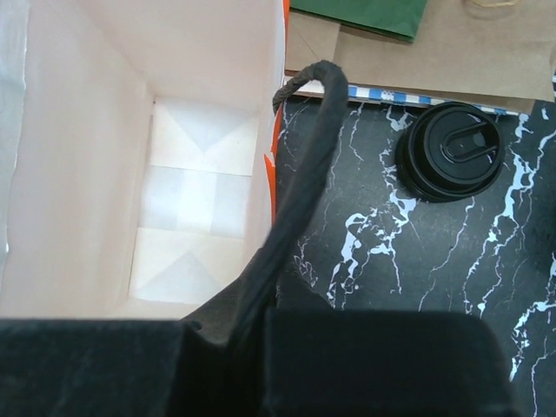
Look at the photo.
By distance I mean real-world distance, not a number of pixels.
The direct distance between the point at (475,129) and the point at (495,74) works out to 0.050 m.
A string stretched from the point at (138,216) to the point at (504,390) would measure 0.369 m.
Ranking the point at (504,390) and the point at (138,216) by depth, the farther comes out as the point at (138,216).
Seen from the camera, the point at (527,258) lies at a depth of 0.357 m.
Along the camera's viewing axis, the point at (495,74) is 0.320 m out.
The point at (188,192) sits 0.364 m from the camera.
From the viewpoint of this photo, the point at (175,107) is 0.364 m away.
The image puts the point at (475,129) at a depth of 0.323 m.
